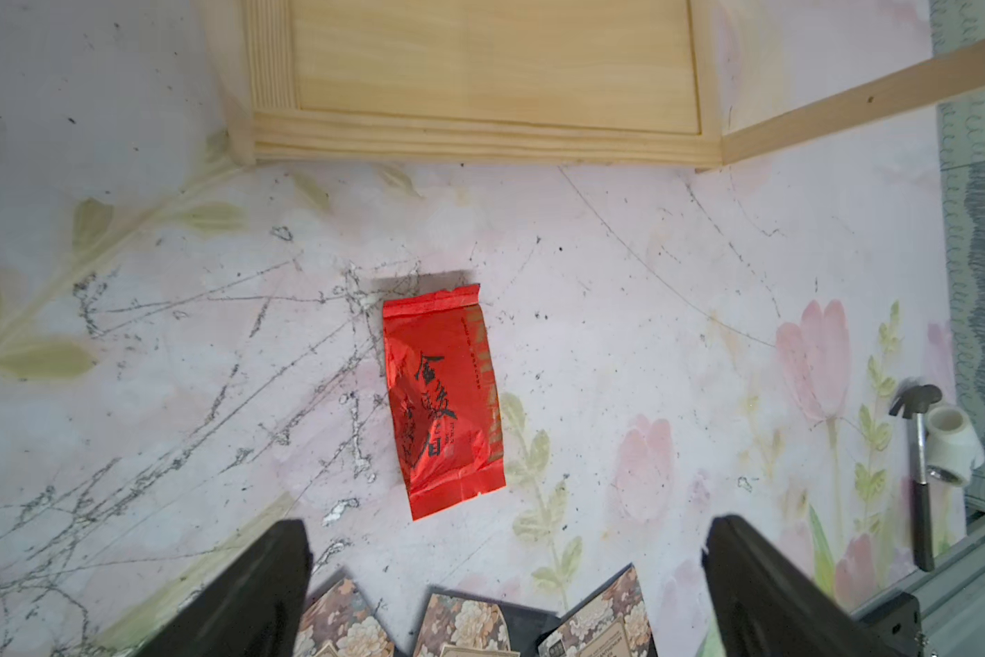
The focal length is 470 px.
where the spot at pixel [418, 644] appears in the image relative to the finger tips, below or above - below
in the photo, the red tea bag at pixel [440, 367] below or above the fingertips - above
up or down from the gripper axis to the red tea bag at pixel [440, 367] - down
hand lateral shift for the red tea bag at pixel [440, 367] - left by 0.034 meters
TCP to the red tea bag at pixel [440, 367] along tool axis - 0.128 meters
